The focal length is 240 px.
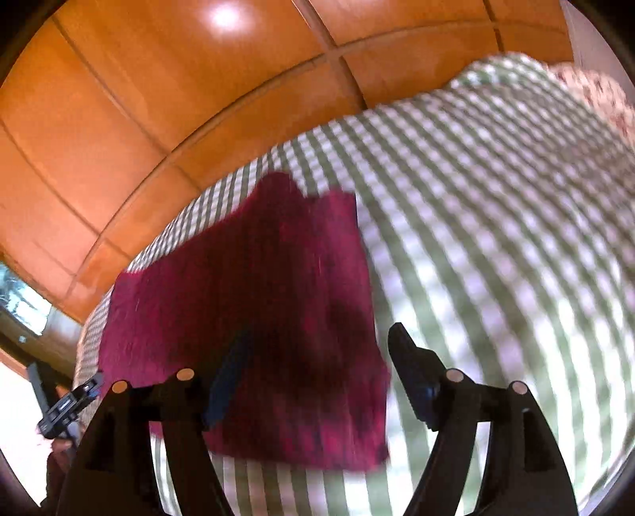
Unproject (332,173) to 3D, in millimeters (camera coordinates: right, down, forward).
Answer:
(23, -128, 318)

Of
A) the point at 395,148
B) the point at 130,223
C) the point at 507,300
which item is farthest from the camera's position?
the point at 130,223

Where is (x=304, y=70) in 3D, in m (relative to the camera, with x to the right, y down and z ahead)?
(-0.021, -0.361, 0.343)

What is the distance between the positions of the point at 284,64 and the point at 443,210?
37.9cm

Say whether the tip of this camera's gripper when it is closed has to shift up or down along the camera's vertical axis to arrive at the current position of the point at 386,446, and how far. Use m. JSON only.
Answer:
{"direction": "down", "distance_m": 0.086}

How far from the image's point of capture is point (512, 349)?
11.9cm

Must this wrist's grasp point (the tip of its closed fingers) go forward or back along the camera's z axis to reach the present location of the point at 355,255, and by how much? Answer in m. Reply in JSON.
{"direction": "forward", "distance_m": 0.074}

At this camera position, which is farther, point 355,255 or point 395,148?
point 395,148

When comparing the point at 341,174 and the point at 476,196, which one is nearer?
the point at 476,196

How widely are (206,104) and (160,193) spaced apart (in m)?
0.253

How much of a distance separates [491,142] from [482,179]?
8.3cm

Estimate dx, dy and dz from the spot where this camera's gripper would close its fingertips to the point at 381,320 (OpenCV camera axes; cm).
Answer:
(5.0, 0.5, 5.3)

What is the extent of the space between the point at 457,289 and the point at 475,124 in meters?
0.266

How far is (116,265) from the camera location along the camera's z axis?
0.645 metres

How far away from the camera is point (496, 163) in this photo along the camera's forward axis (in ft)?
0.698

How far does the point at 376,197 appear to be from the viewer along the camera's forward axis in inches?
10.25

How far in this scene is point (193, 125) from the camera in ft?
1.278

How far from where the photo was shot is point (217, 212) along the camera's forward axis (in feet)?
1.369

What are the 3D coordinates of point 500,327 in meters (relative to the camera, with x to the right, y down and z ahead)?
(0.130, 0.043, 0.132)

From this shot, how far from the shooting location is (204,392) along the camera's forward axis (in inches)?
2.66

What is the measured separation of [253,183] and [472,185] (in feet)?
1.130

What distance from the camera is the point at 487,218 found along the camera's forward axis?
18.3 centimetres

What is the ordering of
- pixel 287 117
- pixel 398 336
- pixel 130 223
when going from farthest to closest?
1. pixel 130 223
2. pixel 287 117
3. pixel 398 336

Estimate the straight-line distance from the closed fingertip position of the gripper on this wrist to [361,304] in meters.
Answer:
0.061

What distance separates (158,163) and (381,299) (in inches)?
21.31

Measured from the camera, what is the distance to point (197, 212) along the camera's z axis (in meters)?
0.465

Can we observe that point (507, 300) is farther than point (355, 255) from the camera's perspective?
No
